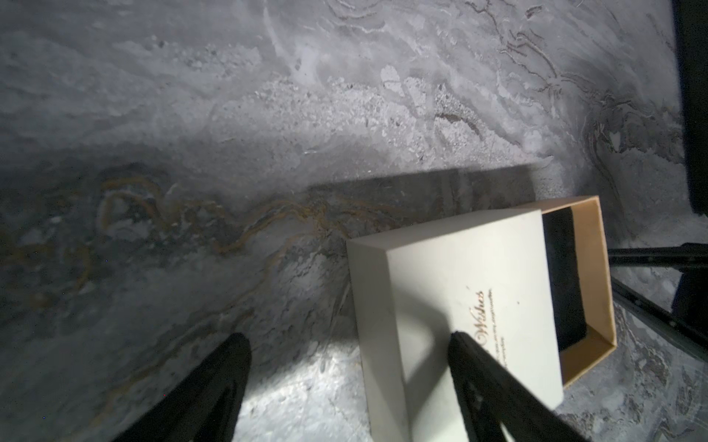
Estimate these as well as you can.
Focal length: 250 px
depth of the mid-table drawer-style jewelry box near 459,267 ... 96 mm
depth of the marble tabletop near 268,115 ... 103 mm
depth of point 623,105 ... 238 mm
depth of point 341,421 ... 113 mm
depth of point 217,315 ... 93 mm
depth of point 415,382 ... 87 mm
